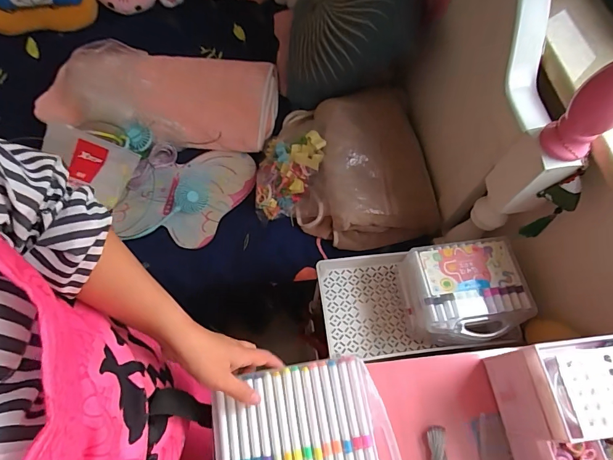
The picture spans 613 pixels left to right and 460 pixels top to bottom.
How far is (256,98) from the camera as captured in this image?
1.004 metres

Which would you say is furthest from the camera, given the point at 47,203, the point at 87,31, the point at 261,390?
the point at 87,31

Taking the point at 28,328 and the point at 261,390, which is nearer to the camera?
the point at 28,328

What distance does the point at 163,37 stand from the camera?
3.896ft

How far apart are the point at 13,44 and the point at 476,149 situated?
134.7cm

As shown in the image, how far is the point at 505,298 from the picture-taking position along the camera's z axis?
643 millimetres

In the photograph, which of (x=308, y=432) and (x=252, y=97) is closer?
(x=308, y=432)

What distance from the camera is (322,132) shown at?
0.882 metres

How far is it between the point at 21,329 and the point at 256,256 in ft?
2.189

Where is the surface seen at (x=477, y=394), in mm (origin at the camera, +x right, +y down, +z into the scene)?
(234, 225, 523)

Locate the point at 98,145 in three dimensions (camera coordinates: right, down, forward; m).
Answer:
(-0.485, -0.198, 0.890)

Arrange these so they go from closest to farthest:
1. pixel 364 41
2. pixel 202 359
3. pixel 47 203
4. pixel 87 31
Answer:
pixel 47 203 < pixel 202 359 < pixel 364 41 < pixel 87 31

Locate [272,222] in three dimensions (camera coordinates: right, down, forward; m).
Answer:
(-0.078, -0.018, 0.889)

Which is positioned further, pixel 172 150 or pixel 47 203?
pixel 172 150

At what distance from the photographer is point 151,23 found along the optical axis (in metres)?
1.177

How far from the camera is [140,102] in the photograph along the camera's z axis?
0.901 meters

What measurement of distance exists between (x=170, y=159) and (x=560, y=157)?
0.817m

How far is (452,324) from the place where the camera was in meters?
0.625

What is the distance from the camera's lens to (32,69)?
1.126 m

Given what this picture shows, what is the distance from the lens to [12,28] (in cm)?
112.4

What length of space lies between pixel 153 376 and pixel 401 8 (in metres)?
0.785

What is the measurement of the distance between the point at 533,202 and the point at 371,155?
0.349 meters

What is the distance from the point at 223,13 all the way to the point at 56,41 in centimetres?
51.4
